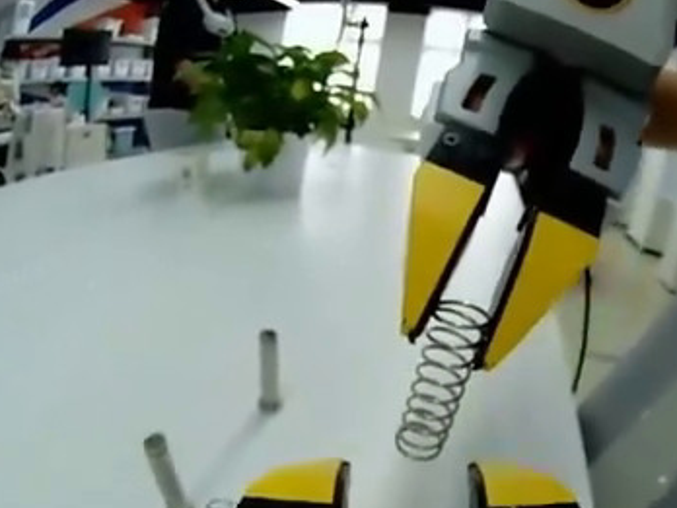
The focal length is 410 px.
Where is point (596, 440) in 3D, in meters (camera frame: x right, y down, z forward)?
(0.199, 0.150, 0.255)

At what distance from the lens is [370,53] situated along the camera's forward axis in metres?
4.63

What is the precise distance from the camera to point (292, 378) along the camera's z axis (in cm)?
29.6

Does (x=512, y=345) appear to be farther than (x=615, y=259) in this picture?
No

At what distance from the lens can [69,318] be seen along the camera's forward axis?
0.33 meters

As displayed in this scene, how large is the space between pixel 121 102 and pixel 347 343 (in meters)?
5.13

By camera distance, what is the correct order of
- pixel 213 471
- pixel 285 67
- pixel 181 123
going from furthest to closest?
pixel 181 123, pixel 285 67, pixel 213 471

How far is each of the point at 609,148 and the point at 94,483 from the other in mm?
297

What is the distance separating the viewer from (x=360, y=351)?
0.34 m

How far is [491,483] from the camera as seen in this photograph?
0.272 ft

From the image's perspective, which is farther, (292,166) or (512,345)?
(292,166)

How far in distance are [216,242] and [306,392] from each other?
1.066 feet

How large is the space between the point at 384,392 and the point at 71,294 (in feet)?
1.10

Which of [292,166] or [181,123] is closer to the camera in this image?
[292,166]

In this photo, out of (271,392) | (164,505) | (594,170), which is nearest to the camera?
(594,170)

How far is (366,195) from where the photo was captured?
90.7cm

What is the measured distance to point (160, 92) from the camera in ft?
4.27

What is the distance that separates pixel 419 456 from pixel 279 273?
0.29 meters

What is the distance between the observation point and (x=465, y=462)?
222 mm

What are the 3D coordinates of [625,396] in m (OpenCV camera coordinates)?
(0.213, 0.109, 0.243)

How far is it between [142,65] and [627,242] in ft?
20.25

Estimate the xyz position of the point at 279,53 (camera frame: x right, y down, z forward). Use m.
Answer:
(-0.130, -0.389, 0.739)

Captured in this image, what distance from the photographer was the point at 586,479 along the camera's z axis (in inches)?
7.86
